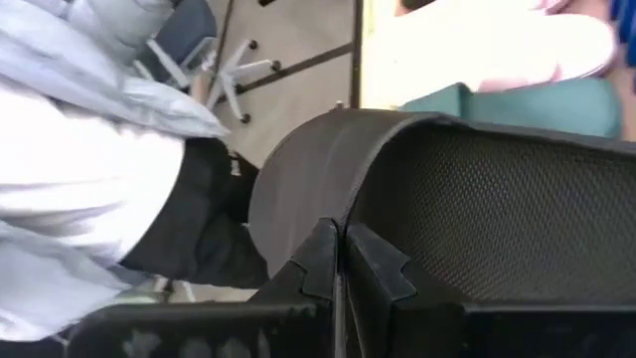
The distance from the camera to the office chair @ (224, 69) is 214 centimetres.
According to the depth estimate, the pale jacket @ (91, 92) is 55 centimetres from the camera.
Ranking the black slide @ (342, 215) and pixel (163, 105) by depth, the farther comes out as pixel (163, 105).
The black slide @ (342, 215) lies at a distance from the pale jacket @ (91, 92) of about 62 centimetres.
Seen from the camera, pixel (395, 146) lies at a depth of 16 centimetres.
